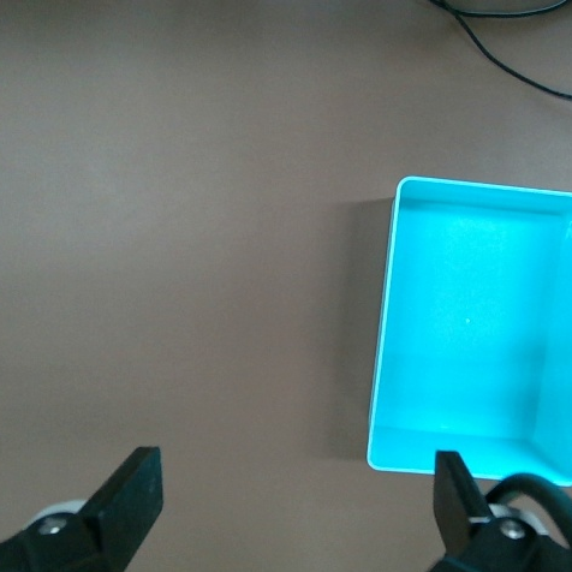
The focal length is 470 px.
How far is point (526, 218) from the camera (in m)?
0.583
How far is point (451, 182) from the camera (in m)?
0.464
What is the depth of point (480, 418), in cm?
60.7
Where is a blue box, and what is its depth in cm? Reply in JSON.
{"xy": [499, 275], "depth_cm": 58.9}
